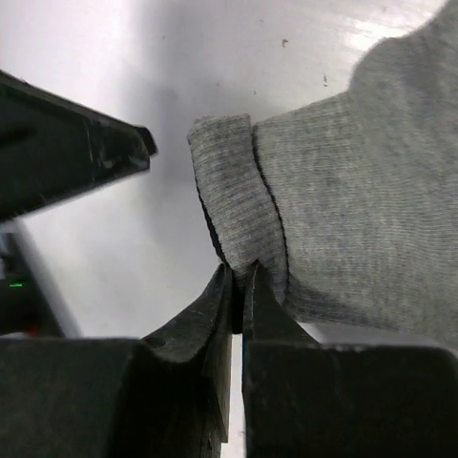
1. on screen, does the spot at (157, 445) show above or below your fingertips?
below
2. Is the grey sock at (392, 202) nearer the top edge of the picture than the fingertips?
yes
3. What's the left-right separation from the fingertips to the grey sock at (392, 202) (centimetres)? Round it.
5 right
